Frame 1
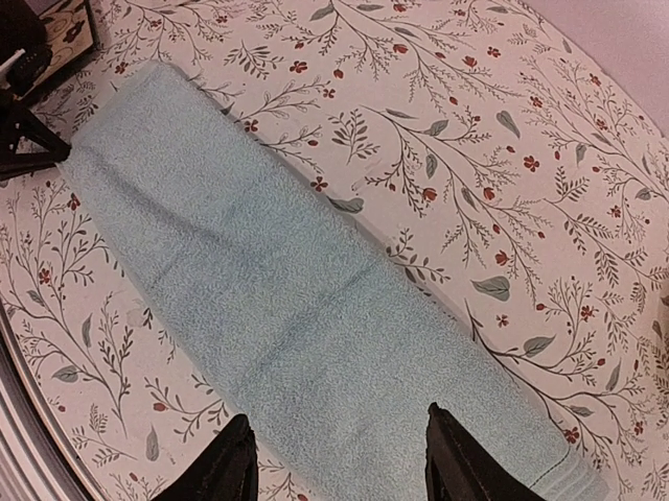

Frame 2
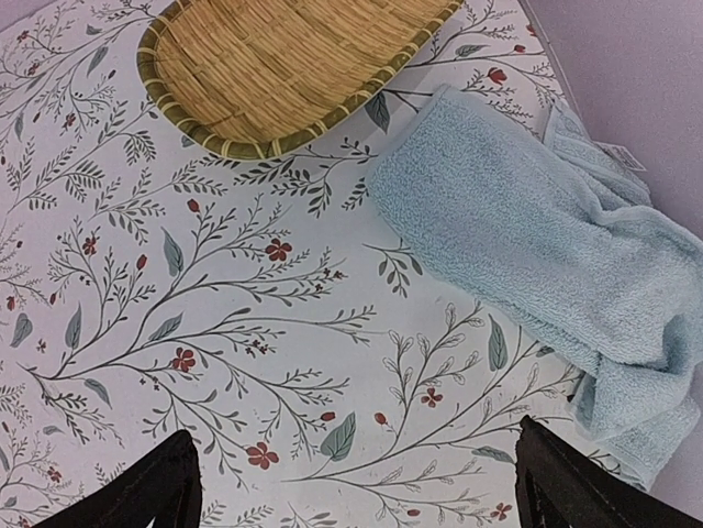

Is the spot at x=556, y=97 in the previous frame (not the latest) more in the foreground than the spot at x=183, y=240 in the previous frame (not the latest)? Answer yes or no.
No

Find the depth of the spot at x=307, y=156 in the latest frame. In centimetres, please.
22.8 cm

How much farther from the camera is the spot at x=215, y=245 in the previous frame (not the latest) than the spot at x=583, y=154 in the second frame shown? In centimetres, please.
4.6 cm

